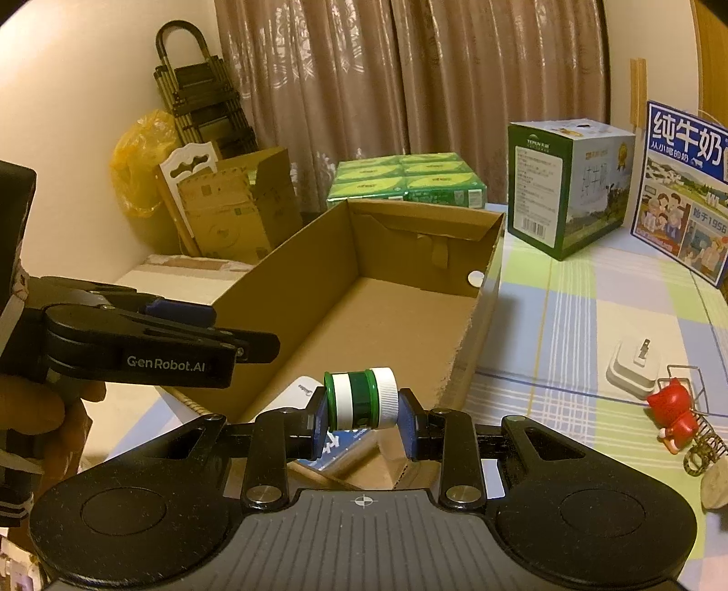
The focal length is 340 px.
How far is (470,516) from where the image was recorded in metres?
0.050

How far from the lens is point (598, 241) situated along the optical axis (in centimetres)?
51.3

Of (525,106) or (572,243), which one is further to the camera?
(525,106)

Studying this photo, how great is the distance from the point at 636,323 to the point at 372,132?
145.2cm

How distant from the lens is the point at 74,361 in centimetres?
8.8

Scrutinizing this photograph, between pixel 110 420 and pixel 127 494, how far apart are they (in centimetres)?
79.7

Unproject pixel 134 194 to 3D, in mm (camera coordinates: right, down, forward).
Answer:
(-996, -519, 1165)

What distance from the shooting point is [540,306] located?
0.411 meters

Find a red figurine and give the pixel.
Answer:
[674, 412]

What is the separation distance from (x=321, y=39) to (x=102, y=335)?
1.722m

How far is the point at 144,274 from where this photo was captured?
4.313 feet

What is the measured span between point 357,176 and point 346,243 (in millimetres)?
214

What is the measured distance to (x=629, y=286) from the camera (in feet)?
1.343

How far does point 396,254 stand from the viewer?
455 millimetres

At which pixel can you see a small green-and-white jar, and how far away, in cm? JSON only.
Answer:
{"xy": [362, 400], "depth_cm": 13.4}

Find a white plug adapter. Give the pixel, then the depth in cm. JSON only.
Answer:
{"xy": [635, 366], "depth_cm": 27.5}

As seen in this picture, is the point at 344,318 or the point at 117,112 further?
the point at 117,112

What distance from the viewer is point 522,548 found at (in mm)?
40

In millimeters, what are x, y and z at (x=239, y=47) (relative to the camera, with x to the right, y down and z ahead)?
(-699, -1490, 1371)

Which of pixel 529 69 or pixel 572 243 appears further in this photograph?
pixel 529 69
